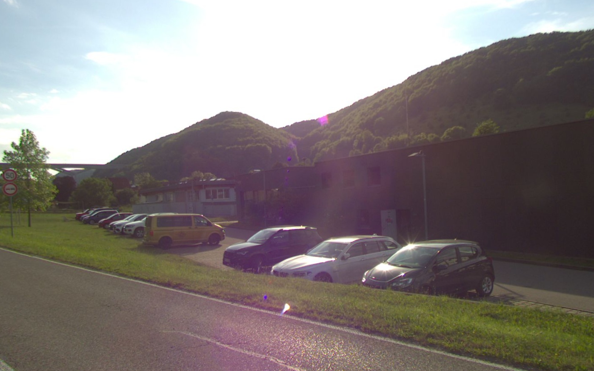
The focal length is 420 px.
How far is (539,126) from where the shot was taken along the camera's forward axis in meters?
19.5

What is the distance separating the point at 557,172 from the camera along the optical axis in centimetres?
1904

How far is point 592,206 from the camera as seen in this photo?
58.9ft

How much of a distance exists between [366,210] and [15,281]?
76.4 ft

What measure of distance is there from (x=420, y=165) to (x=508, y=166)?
5240 millimetres

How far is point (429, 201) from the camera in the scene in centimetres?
2444

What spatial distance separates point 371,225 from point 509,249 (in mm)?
9305

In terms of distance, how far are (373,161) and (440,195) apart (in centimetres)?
560

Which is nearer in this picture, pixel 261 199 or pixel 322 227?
pixel 322 227

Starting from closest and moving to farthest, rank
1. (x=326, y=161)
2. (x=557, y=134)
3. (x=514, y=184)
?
(x=557, y=134) < (x=514, y=184) < (x=326, y=161)

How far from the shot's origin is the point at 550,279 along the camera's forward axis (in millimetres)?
13814

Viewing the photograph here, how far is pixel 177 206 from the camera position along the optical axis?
6993 centimetres

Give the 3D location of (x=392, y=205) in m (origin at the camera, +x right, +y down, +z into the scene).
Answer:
(6.00, 1.25, 26.90)

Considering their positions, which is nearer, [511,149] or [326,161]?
[511,149]

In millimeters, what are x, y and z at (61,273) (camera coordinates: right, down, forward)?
(-5120, 1850, 8965)

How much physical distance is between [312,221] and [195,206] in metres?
33.0

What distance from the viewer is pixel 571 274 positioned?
1471 centimetres

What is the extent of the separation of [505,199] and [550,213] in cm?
213

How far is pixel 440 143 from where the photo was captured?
23.8m

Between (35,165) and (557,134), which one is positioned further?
(35,165)

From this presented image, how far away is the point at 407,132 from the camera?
132 ft

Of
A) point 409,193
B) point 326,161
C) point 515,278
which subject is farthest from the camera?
point 326,161

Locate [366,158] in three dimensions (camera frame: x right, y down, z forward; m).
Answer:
(4.60, -1.72, 28.70)
